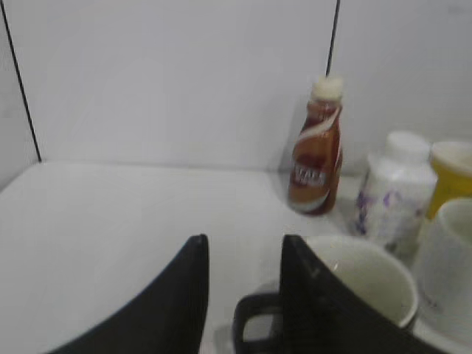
Q1. Nudge the handle a little leftward in the picture: are the cup and the handle then further apart or closer together?
A1. Further apart.

Q2. If the gripper slid straight sideways into the cup, which side of the cup, as the camera sees it, would not take the hit, right or left?
A2. Right.

